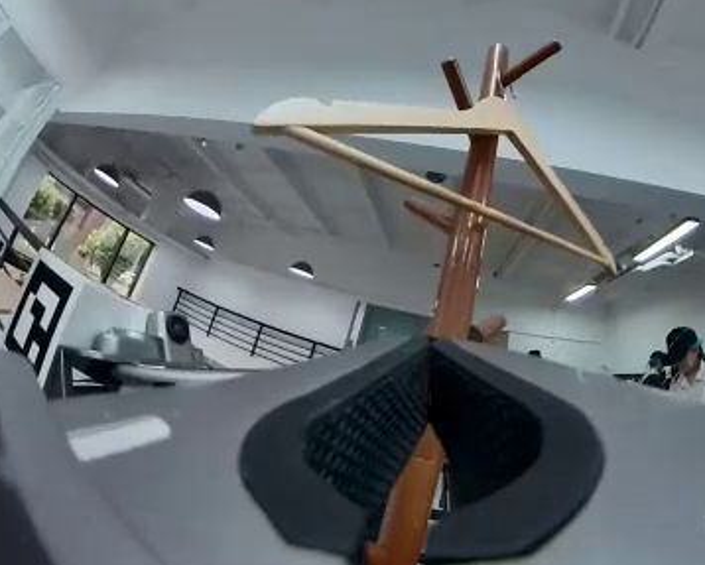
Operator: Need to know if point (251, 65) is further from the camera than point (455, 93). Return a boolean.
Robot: true
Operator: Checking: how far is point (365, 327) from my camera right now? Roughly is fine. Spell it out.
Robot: seven hundred sixteen centimetres
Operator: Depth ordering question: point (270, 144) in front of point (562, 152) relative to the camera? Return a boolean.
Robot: false
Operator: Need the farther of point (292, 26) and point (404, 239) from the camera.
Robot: point (404, 239)
